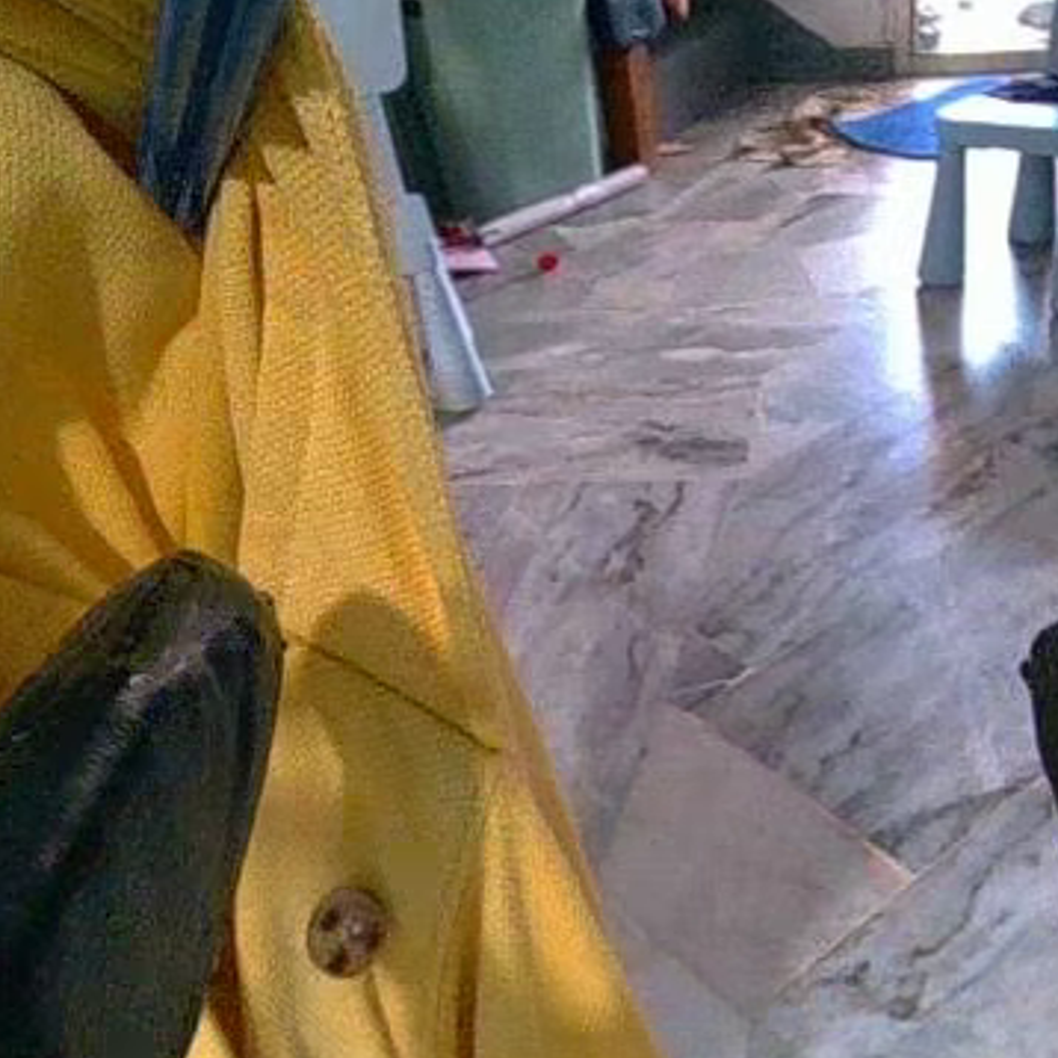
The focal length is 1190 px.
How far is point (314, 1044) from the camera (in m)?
0.14
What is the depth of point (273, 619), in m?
0.10
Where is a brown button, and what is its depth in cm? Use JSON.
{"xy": [353, 923], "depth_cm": 13.6}
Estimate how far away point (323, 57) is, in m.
0.11
